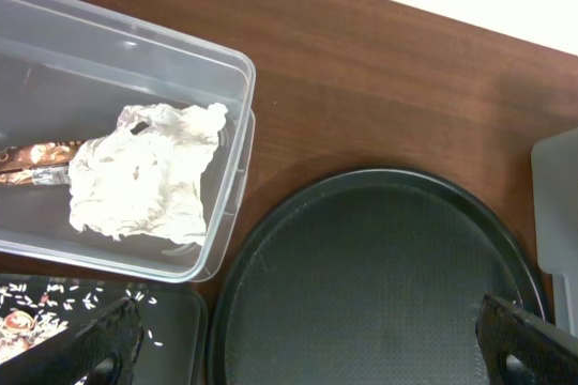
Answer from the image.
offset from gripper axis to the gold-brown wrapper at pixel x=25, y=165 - 9.7 inches to the left, 1.4 inches down.
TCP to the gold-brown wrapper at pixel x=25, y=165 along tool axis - 8.0 inches.
